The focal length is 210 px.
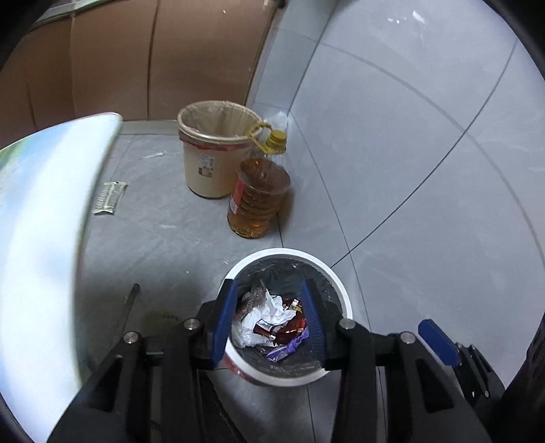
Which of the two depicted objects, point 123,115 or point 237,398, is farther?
point 123,115

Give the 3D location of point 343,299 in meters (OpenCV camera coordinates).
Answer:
(0.141, 0.133, 0.364)

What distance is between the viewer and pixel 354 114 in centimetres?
36.2

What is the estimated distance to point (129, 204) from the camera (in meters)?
0.622

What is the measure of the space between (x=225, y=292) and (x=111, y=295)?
1.880ft

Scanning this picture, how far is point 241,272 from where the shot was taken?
1.139 ft

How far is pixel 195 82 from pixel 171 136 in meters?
0.307

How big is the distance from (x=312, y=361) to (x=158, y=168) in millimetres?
843

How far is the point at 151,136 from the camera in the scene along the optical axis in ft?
2.768

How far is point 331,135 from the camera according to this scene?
0.448 m

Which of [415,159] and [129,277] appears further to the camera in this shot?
[129,277]

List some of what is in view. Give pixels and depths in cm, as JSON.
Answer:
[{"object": "grey tiled floor", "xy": [164, 235], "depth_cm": 60.6}, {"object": "beige bin", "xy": [204, 167], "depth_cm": 59.9}, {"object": "small flat packet", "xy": [109, 198], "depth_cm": 60.1}, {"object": "purple wrapper", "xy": [290, 344], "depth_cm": 42.1}, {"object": "white trash bin", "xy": [336, 290], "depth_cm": 38.0}]

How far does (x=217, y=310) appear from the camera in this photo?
0.089m

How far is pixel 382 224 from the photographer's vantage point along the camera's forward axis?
304 mm

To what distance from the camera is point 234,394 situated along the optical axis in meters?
0.411

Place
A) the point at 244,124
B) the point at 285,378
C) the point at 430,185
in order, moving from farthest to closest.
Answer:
1. the point at 244,124
2. the point at 285,378
3. the point at 430,185

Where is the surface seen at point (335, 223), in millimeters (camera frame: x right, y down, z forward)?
(142, -14, 434)

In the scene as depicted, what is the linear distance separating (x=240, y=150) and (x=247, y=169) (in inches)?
2.65
